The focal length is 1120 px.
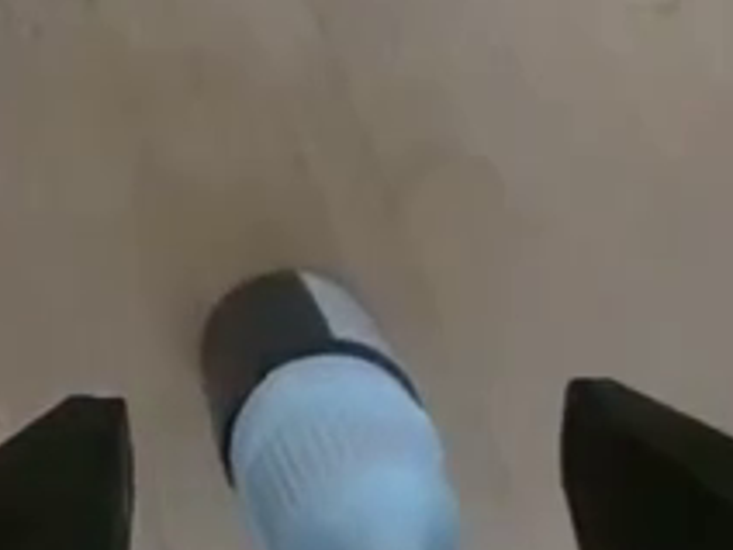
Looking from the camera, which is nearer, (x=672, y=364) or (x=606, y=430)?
(x=606, y=430)

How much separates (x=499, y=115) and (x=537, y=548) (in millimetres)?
49

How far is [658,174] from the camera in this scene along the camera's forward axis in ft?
0.388

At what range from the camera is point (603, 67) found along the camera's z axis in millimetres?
114

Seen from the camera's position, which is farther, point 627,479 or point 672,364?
point 672,364

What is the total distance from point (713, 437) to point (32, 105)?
0.067m

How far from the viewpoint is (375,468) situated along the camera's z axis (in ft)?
0.274

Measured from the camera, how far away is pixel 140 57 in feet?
0.339

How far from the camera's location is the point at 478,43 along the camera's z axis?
11.0cm

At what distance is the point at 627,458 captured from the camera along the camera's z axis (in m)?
0.094

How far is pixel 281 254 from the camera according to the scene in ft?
0.366

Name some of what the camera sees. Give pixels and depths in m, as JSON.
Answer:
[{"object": "small white-capped food coloring bottle", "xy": [326, 444], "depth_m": 0.085}]

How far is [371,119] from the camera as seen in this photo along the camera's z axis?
0.110 meters

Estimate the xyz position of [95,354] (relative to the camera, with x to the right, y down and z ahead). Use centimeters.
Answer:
(-2.7, 0.8, 11.0)

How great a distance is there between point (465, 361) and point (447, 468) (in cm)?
1.2

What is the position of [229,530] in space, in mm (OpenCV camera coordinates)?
(-15, 27, 119)

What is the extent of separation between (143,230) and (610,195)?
1.89 inches
